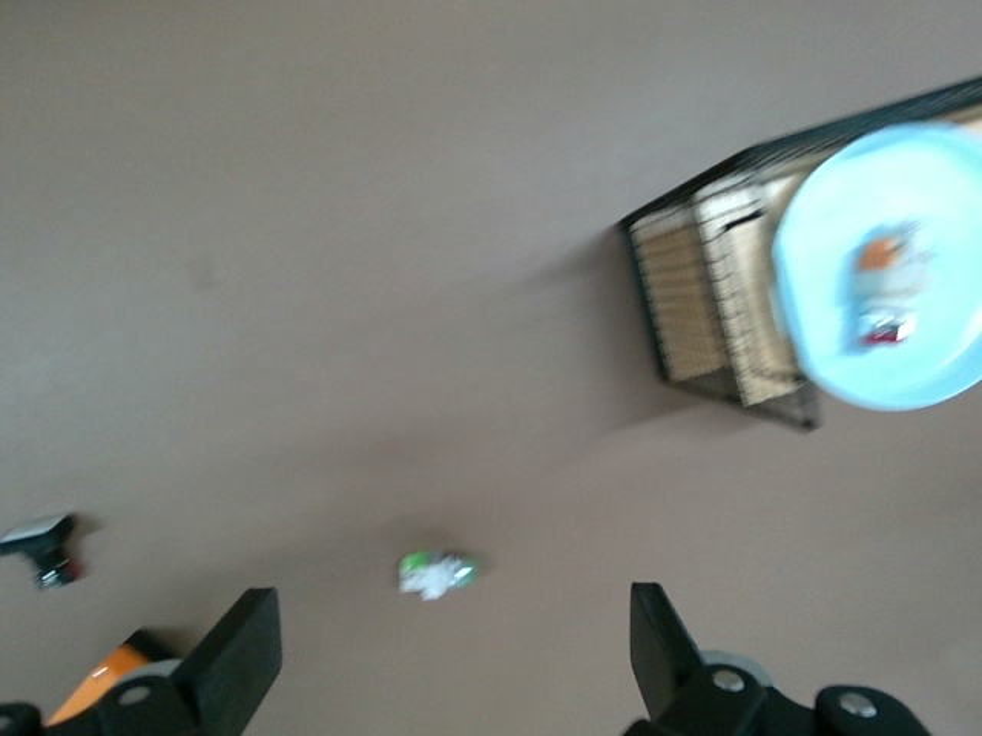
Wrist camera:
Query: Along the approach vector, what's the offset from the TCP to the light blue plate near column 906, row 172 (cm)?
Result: 24.7 cm.
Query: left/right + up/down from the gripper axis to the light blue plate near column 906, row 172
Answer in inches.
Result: Right 11.2 in, up 7.0 in.
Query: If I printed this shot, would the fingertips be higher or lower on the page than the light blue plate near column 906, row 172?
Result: Lower.
